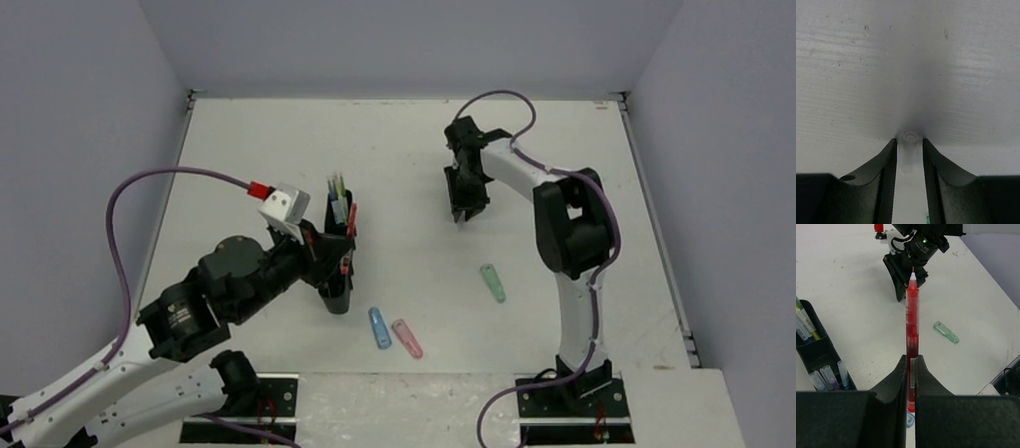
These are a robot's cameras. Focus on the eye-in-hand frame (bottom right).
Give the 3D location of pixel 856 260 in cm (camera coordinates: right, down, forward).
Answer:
(-15.0, -22.4, 54.8)

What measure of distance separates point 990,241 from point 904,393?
2.719ft

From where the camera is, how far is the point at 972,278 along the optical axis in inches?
26.63

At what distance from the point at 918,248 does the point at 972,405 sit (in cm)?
38.9

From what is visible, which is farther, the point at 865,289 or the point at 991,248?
the point at 991,248

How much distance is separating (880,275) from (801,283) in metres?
0.204

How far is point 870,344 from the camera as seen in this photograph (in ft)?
1.462

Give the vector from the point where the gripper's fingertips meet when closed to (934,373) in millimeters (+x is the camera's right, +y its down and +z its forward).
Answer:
(65, 69, 313)

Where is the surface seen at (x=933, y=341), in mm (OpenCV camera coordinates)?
(72, 16, 501)

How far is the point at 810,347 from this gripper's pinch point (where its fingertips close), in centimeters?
24.3

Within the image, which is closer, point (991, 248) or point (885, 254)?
point (885, 254)

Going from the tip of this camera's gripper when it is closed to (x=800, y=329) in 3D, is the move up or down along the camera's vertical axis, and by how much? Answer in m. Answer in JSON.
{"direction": "up", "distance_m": 0.038}

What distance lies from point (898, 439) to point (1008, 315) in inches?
27.52

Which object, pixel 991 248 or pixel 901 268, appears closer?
pixel 901 268

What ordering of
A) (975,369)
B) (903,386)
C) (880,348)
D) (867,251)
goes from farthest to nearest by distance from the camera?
1. (867,251)
2. (975,369)
3. (880,348)
4. (903,386)

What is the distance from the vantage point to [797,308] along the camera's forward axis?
33.0 centimetres

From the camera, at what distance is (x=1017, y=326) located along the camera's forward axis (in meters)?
0.636

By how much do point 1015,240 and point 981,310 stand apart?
1.000 ft

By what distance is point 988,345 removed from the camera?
21.84 inches

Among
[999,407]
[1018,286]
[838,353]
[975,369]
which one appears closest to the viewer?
[999,407]

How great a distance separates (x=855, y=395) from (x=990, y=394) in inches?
20.49

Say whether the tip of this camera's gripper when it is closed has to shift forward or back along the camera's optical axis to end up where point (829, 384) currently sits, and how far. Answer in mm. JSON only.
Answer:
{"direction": "forward", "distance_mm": 146}

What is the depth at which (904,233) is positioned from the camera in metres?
0.365

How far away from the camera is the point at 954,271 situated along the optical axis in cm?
66.0

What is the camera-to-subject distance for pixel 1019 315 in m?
0.666

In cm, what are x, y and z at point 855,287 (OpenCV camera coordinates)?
(-14.0, -13.1, 50.5)

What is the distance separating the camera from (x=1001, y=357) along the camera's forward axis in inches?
21.62
